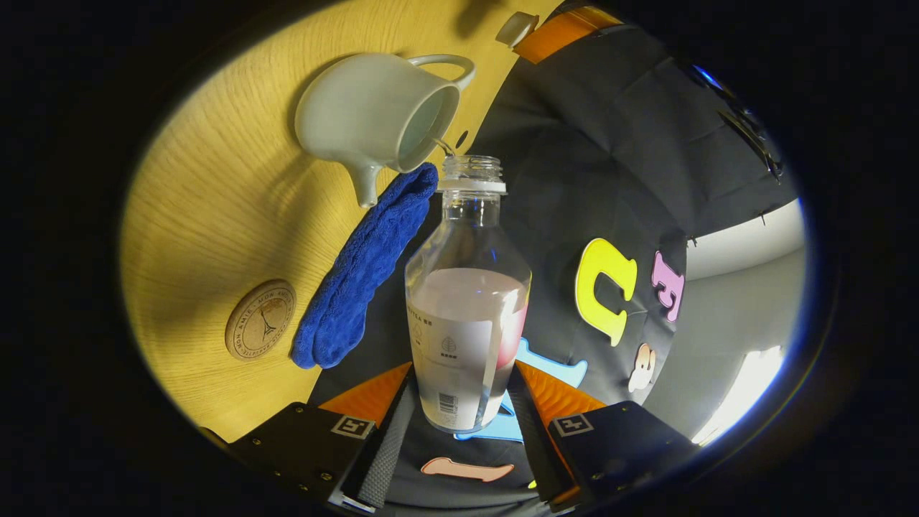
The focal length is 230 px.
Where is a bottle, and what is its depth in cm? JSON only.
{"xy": [467, 270], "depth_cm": 8.4}
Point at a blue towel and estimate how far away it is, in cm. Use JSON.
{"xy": [330, 332], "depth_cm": 26.9}
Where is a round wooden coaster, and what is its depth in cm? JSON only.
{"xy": [269, 302], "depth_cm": 14.1}
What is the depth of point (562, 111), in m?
0.471
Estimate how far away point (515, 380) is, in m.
0.112
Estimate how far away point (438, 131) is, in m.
0.128
